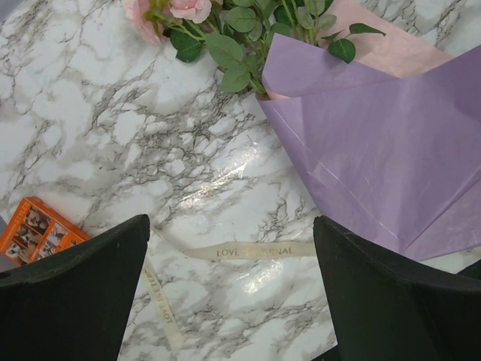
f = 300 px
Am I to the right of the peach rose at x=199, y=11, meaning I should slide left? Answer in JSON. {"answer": true}
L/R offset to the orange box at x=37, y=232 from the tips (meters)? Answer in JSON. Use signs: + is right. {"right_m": -0.307}
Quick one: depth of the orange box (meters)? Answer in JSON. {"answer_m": 0.447}
